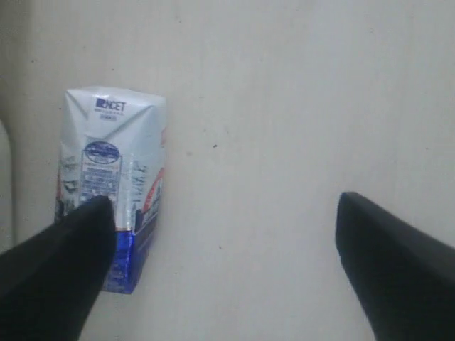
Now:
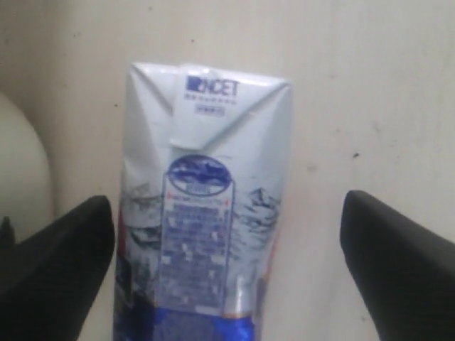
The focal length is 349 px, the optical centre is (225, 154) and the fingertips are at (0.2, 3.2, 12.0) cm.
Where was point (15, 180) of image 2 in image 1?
out of view
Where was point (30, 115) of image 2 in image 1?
[1, 114]
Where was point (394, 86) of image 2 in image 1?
[237, 105]
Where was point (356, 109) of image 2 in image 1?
[215, 118]
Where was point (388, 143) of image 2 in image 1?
[235, 139]
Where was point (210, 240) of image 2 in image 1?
[107, 187]
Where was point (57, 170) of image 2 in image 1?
[17, 149]
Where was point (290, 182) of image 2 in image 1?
[175, 161]
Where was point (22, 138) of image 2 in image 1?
out of view
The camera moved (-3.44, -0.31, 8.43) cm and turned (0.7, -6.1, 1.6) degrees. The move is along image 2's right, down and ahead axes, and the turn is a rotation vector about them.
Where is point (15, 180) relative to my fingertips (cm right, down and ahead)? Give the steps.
Same point in image 1: out of view, so can't triangulate
Estimated depth ≈ 11.3 cm
Right of the camera = (x - centre x) × depth / focal length = (15 - 225) × 11.3 / 349 = -6.8 cm
Down from the camera = (y - centre y) × depth / focal length = (180 - 154) × 11.3 / 349 = 0.8 cm
Offset = (right, down, depth) - fingertips = (-6.8, 0.8, 11.3) - (0.2, 3.2, 12.0) = (-7.0, -2.4, -0.7) cm
Between the fingers? no
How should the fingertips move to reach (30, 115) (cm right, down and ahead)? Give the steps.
Same point in image 1: (1, 114)
Lens distortion: small
Without the rotation = (1, 114) rotated by (-0.7, 6.1, -1.6) degrees = (50, 126)
Parallax in x = 50 - 30 = 20 px
Pixels from centre = 50 - 225 = -175 px
Depth = (focal length × move right - pixels from centre × move ahead) / parallax = (349 × (-3.44) - (-175) × 8.43) / 20 = (-1200.56 - (-1475.25)) / 20 = 274.69 / 20 = 13.7 cm
Right of the camera = (x - centre x) × depth / focal length = (30 - 225) × 13.7 / 349 = -7.7 cm
Down from the camera = (y - centre y) × depth / focal length = (115 - 154) × 13.7 / 349 = -1.5 cm
Offset = (right, down, depth) - fingertips = (-7.7, -1.5, 13.7) - (0.2, 3.2, 12.0) = (-7.9, -4.7, 1.7) cm
Between the fingers? no
